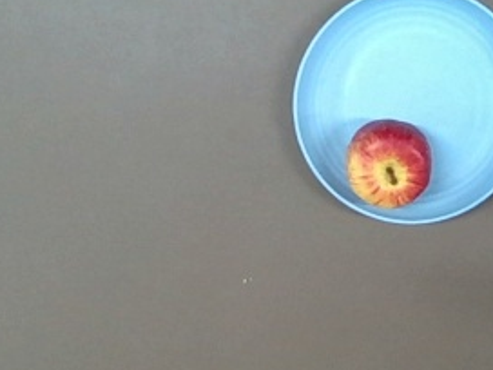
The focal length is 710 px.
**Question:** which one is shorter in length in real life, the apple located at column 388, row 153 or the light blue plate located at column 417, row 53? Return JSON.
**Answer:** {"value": "apple"}

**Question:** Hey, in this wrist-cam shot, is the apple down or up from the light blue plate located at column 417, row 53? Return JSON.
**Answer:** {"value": "down"}

